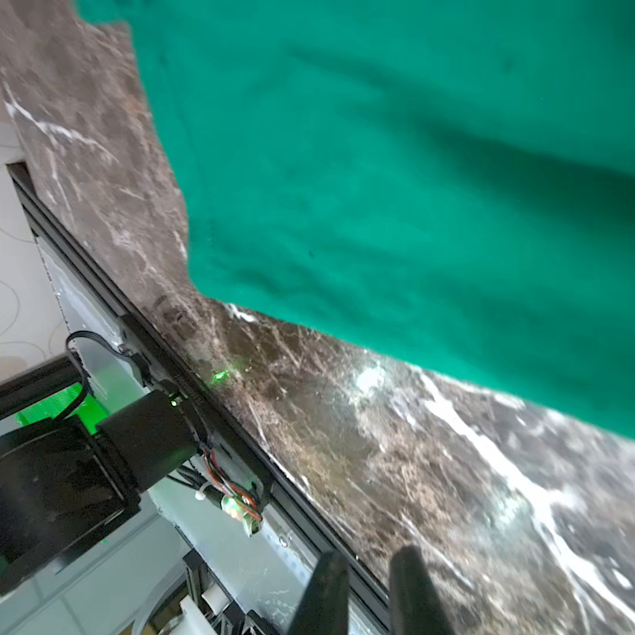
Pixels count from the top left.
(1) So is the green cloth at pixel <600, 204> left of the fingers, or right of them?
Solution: right
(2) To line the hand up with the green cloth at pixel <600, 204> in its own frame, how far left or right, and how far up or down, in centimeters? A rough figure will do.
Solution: 5 to the right, then 8 up
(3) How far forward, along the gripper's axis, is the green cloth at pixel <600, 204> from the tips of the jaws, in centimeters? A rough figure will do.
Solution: 3
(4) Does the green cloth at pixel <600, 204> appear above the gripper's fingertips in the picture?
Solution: yes
